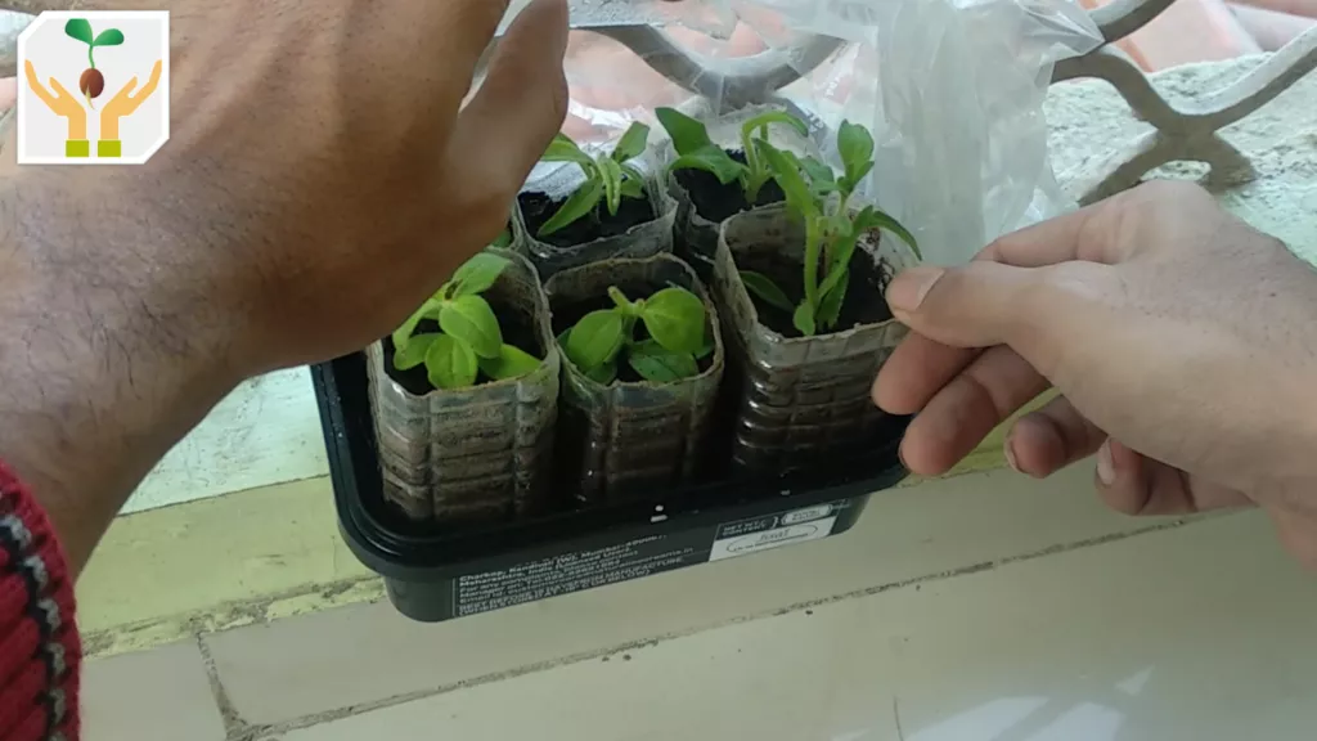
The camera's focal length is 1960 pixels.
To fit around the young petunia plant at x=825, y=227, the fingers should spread 0.040m.
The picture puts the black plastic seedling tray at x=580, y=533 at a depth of 0.599m.
